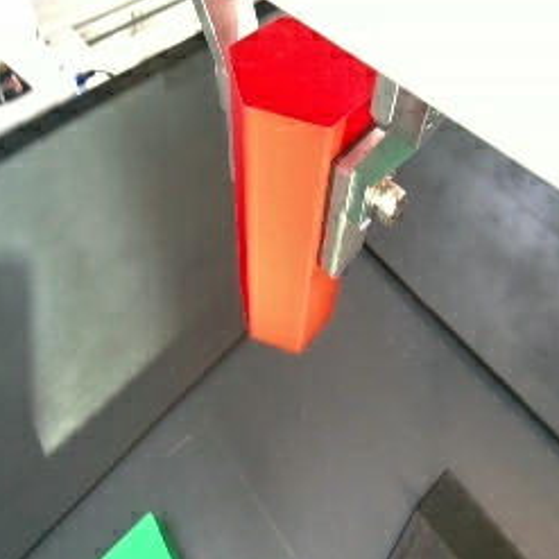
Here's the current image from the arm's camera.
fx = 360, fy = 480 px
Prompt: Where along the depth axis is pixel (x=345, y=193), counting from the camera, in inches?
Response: ~4.4 inches

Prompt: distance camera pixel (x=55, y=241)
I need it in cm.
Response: ~27.5 centimeters

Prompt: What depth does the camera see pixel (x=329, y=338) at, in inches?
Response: ~15.7 inches

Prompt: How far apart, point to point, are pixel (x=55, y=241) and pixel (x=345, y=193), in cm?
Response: ~25.8 centimeters

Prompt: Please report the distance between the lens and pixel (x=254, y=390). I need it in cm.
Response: ~36.5 centimeters

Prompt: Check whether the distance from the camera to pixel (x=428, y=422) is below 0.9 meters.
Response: Yes

